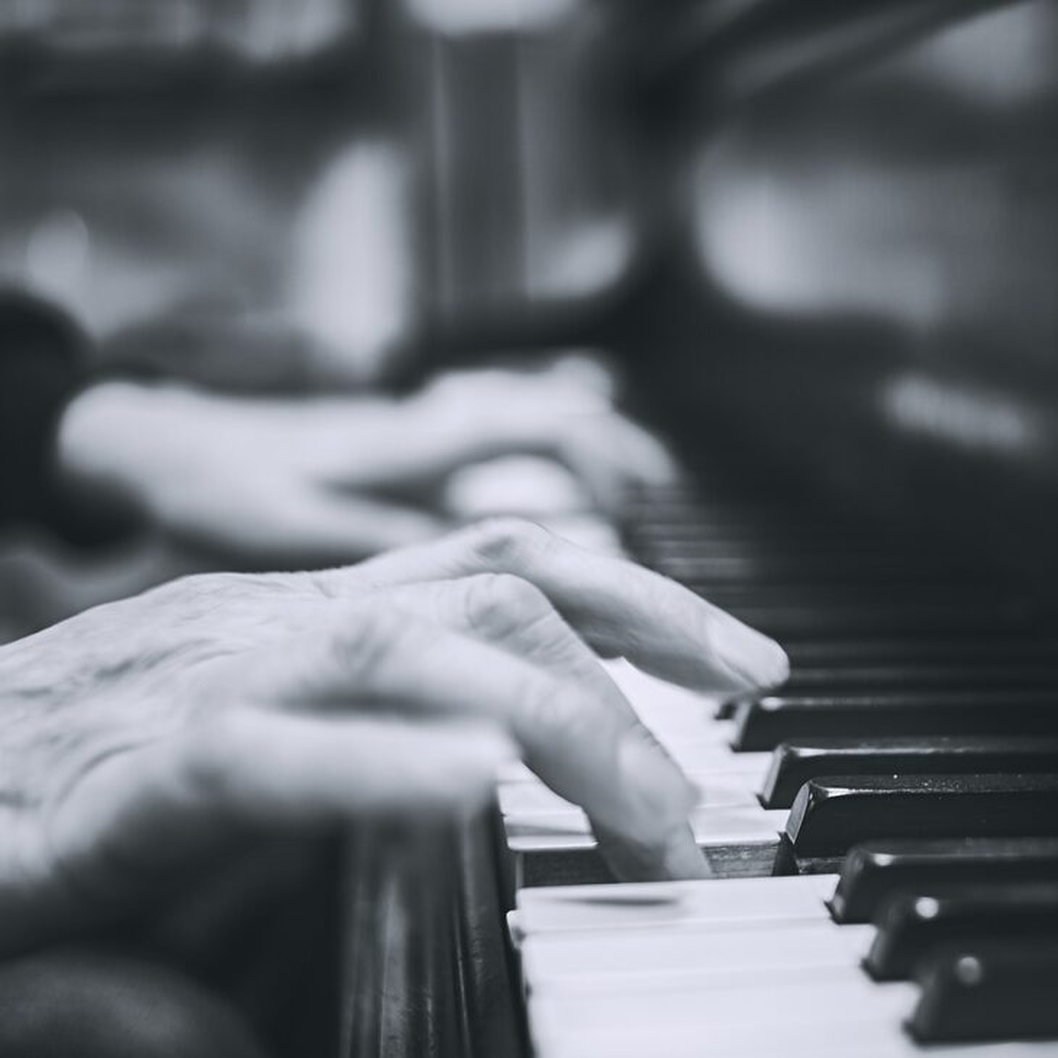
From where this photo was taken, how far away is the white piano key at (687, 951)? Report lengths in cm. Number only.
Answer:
35.3
